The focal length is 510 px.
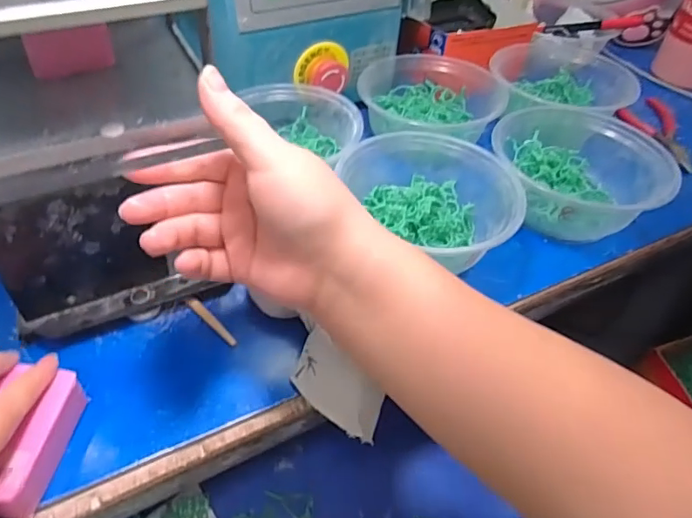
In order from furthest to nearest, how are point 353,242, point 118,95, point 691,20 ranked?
point 691,20 > point 118,95 > point 353,242

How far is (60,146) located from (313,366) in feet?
0.617

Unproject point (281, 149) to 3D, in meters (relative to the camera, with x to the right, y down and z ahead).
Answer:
(-0.030, -0.050, 0.226)

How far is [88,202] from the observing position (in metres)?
0.279

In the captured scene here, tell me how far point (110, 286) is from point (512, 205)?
11.49 inches

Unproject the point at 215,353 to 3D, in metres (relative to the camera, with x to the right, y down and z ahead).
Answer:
(-0.087, 0.062, 0.338)

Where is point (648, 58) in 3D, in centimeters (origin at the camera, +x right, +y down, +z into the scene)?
(38.8, -26.0, 67.1)

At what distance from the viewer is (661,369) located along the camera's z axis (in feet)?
1.922

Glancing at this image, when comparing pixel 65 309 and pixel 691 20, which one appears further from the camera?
pixel 691 20

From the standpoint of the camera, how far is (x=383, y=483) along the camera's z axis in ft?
1.423

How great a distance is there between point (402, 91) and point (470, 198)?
154mm

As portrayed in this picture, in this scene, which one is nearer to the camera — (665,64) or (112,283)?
(112,283)

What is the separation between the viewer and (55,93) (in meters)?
0.272

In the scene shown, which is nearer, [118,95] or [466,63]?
[118,95]

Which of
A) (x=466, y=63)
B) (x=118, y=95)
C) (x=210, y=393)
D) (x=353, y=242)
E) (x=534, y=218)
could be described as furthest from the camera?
(x=466, y=63)

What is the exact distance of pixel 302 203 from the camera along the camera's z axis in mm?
222

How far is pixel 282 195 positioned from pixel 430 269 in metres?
0.075

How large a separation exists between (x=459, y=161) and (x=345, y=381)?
0.214 metres

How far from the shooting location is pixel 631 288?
0.934 meters

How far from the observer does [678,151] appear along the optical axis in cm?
51.5

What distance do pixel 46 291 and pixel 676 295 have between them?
90.4 cm

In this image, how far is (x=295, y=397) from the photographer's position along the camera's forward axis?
12.77 inches

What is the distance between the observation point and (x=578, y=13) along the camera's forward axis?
2.192 ft
